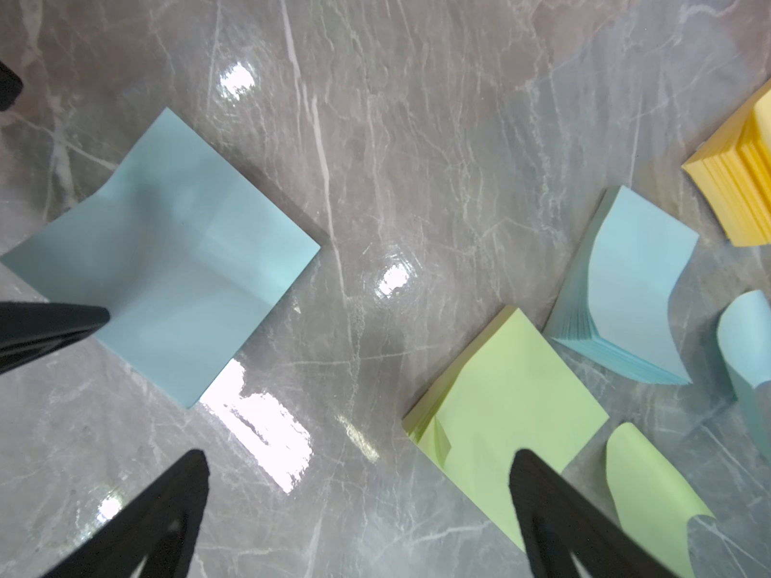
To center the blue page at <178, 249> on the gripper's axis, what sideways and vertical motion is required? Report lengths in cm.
Left 7.3 centimetres; up 4.1 centimetres
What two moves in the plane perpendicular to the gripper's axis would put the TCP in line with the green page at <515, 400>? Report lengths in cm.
Right 7.4 centimetres; down 2.9 centimetres
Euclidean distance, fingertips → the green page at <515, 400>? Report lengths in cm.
9.6 centimetres
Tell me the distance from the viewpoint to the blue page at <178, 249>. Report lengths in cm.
12.8 centimetres
